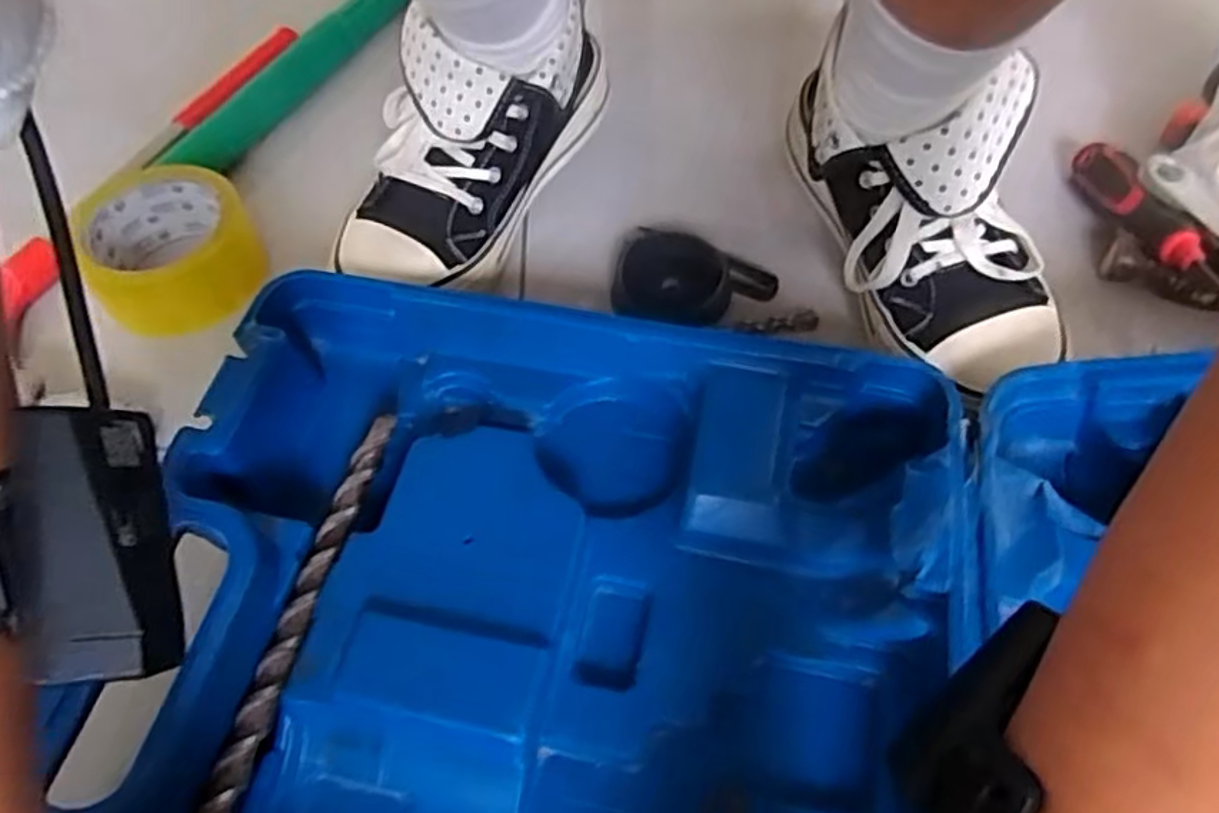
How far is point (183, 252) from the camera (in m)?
0.479
